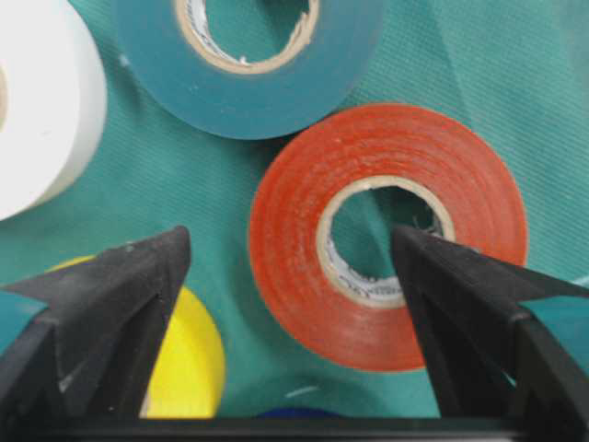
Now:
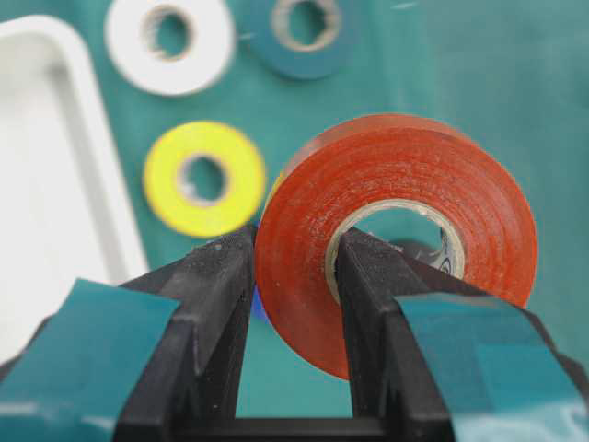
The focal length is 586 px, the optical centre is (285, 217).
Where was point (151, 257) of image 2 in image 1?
moved
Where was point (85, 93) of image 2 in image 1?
out of view
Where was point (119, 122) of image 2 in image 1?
out of view
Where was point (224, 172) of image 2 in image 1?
hidden
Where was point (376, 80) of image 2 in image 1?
[432, 102]
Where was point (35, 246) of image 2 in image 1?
out of view
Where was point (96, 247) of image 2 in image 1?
out of view
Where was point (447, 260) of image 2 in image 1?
moved
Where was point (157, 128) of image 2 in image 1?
out of view
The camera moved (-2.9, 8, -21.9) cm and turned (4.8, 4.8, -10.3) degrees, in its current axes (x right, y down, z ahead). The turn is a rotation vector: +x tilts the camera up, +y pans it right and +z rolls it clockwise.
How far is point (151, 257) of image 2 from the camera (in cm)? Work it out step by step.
Match in image 1: it moved, so can't triangulate
Depth by eye ≈ 14.0 cm
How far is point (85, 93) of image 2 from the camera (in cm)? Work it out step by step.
Match in image 1: out of view, so can't triangulate
Depth by eye ≈ 37.5 cm
